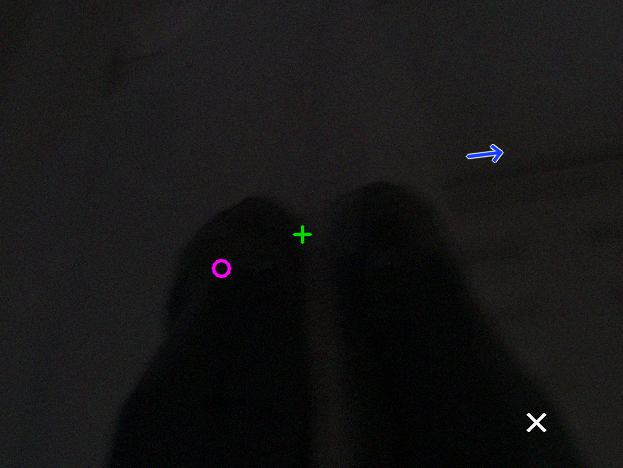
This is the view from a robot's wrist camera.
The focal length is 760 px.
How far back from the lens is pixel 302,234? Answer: 0.089 metres
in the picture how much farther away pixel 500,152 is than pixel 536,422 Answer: 0.285 metres
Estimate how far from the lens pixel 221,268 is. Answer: 0.075 metres
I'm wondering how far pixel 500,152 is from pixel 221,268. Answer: 0.293 metres
